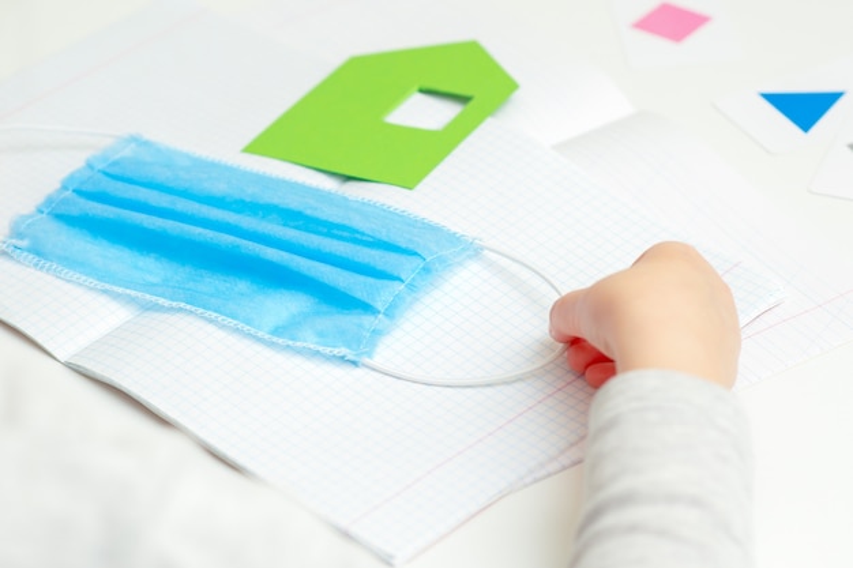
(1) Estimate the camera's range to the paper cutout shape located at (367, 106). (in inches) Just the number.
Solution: 30.6
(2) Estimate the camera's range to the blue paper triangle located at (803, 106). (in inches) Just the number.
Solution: 30.5
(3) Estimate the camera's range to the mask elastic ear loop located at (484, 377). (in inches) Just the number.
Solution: 25.5
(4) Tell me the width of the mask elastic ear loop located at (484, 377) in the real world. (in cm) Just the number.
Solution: 6.6
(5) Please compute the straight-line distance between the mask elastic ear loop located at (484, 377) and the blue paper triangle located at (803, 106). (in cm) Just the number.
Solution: 21.6
